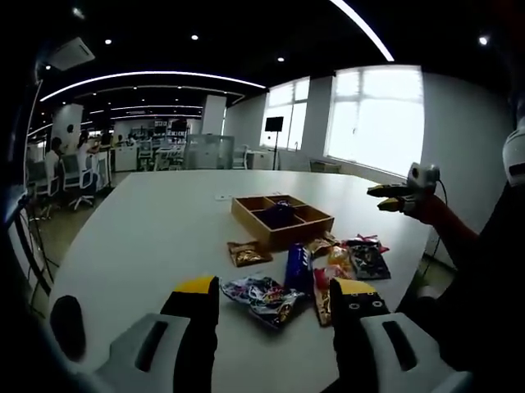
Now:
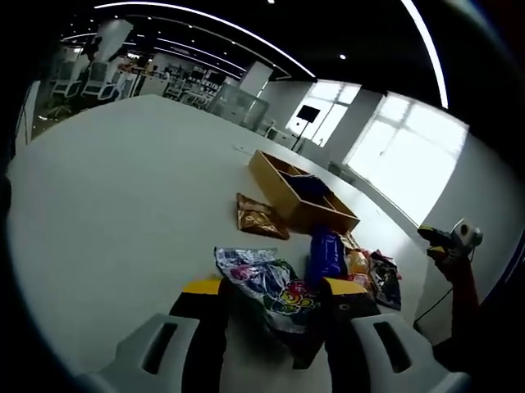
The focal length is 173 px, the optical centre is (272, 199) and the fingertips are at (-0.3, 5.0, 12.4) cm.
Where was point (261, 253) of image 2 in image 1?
[250, 277]
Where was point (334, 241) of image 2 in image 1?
[299, 252]
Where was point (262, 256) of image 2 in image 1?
[251, 279]
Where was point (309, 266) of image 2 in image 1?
[286, 274]
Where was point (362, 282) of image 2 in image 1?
[334, 271]
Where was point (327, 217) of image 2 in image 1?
[301, 230]
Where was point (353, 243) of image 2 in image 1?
[331, 240]
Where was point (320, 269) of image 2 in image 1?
[291, 274]
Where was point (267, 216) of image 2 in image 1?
[252, 251]
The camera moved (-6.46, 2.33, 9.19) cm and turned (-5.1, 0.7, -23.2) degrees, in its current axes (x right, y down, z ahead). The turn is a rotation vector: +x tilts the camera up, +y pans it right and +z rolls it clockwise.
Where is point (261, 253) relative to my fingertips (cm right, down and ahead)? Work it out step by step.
Same point in image 1: (250, 277)
Lens distortion: too large to triangulate
Estimated depth ≈ 14.0 cm
Right of the camera ≈ -0.9 cm
Down from the camera ≈ 4.6 cm
From the fingertips = (right, down, depth) - fingertips = (-0.9, 4.6, 14.0) - (-0.3, 5.0, 12.4) = (-0.6, -0.4, 1.6) cm
Is that point where the fingertips would close? no
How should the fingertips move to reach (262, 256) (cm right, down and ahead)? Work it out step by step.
Same point in image 1: (251, 279)
Lens distortion: too large to triangulate
Estimated depth ≈ 13.6 cm
Right of the camera ≈ -0.8 cm
Down from the camera ≈ 4.7 cm
From the fingertips = (right, down, depth) - fingertips = (-0.8, 4.7, 13.6) - (-0.3, 5.0, 12.4) = (-0.5, -0.3, 1.2) cm
Is that point where the fingertips would close? maybe
